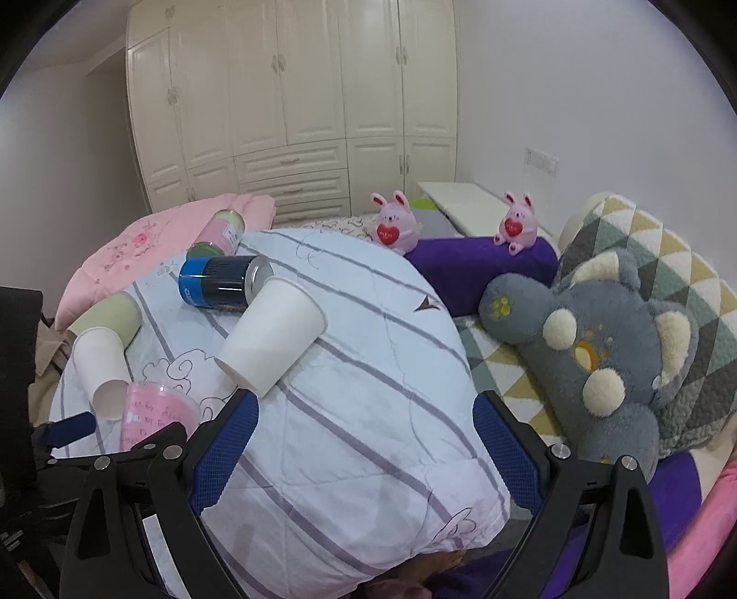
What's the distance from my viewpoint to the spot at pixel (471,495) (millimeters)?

The camera is 169 millimeters from the spot at pixel (471,495).

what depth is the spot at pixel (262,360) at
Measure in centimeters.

That's 20.4 centimeters.

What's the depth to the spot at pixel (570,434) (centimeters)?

The spot at pixel (570,434) sits about 44.0 centimeters away.

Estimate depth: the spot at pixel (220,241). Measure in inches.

The camera is 14.0 inches from the spot at pixel (220,241).

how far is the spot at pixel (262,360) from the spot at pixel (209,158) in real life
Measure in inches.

Around 79.8 inches, point to point.

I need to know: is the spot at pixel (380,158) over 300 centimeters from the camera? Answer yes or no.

No

